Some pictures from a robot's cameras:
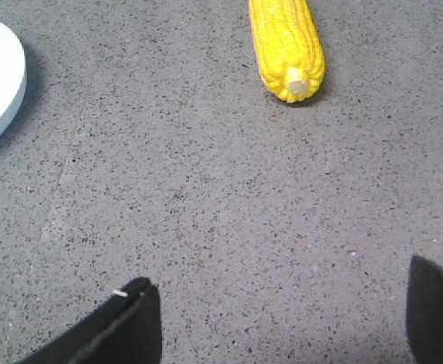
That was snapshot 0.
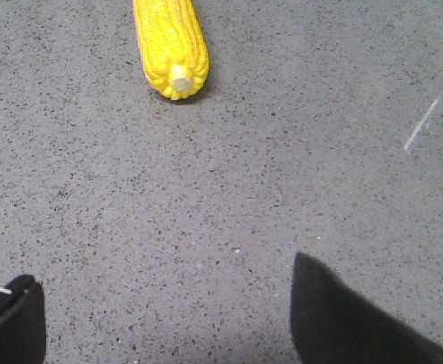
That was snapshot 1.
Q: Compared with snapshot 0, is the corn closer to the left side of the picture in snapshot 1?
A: yes
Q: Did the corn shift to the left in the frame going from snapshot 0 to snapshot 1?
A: yes
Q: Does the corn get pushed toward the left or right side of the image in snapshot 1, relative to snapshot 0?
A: left
